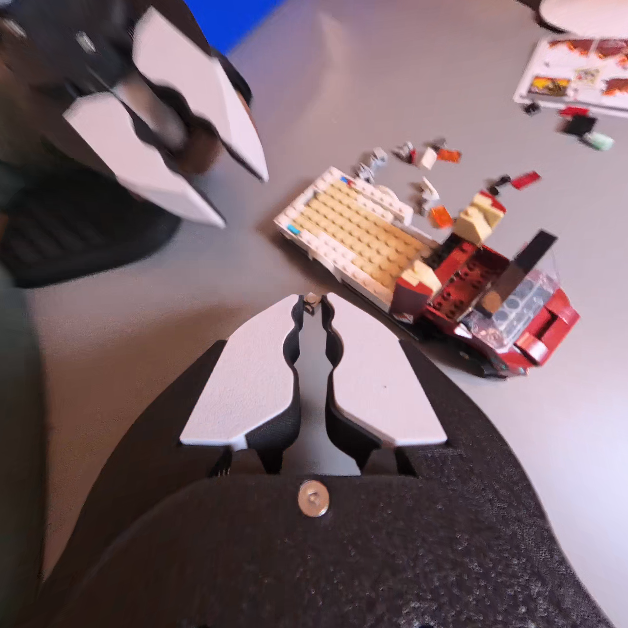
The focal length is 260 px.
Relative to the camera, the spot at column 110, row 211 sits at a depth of 234 millimetres.
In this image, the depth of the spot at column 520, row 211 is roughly 185 millimetres.
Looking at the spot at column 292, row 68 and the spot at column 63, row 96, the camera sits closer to the spot at column 63, row 96.
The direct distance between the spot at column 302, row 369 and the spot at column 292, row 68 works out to 326 millimetres.
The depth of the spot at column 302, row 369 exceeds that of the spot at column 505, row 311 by 54 millimetres.
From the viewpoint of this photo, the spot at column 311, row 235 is 184 millimetres away.
